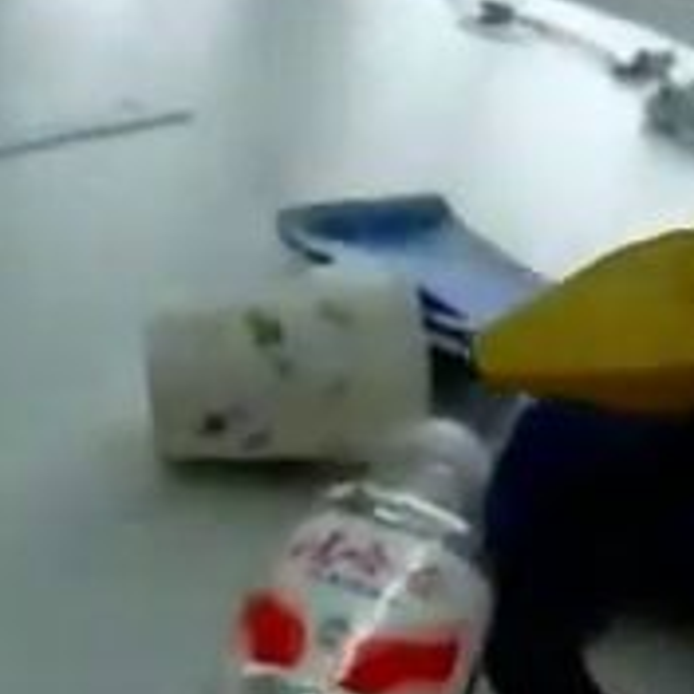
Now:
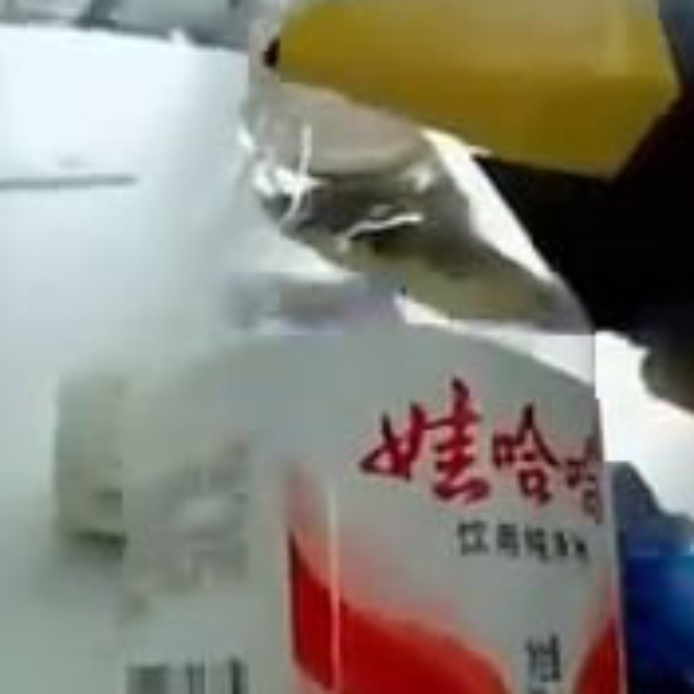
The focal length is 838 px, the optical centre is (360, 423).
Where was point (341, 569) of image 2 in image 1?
moved
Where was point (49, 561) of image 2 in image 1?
[152, 491]
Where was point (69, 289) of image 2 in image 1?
[138, 234]
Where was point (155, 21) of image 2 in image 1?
out of view
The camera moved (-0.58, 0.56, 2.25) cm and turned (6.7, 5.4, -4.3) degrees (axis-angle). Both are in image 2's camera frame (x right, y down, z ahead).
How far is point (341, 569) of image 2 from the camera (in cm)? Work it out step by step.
Same point in image 1: it moved, so can't triangulate
Depth by eye ≈ 7.6 cm
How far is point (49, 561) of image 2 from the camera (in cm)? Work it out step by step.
Same point in image 1: (152, 491)
Lens distortion: too large to triangulate
Depth by eye ≈ 22.0 cm
